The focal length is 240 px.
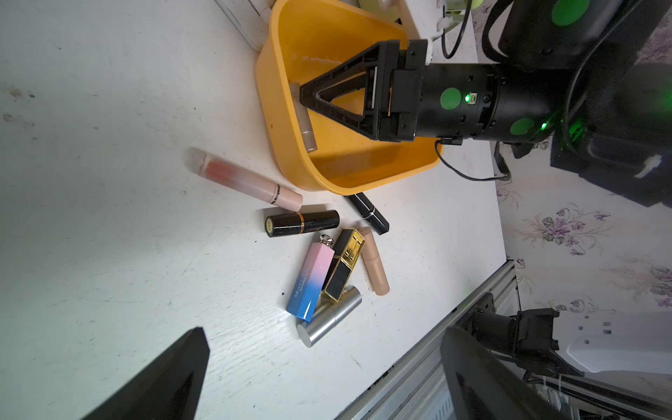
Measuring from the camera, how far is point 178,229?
180 millimetres

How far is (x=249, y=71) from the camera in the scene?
22.6 cm

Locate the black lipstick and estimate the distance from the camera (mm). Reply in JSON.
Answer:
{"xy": [302, 223], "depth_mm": 228}

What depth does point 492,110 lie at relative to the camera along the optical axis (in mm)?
181

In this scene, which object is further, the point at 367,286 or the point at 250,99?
the point at 367,286

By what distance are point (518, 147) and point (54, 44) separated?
0.335 metres

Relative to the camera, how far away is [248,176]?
202 millimetres

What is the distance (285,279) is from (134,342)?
11.6 centimetres

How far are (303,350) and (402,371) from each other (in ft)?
0.584

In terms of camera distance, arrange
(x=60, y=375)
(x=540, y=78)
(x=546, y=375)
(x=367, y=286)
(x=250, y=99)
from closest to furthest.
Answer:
1. (x=60, y=375)
2. (x=540, y=78)
3. (x=250, y=99)
4. (x=367, y=286)
5. (x=546, y=375)

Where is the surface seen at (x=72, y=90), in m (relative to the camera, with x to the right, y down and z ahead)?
(-0.166, -0.070, 0.150)

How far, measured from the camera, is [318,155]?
0.877ft

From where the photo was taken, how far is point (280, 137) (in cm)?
20.3

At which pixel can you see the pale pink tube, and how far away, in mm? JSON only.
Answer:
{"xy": [251, 180], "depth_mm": 203}

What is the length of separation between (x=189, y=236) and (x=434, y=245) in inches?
14.82

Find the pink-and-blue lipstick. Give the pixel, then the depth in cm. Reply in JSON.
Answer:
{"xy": [310, 279], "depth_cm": 22.8}

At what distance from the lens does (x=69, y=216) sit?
14.5 centimetres

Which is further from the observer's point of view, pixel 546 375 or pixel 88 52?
pixel 546 375

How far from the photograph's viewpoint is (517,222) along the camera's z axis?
673mm

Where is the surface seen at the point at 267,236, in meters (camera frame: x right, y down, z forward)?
(-0.061, 0.026, 0.224)
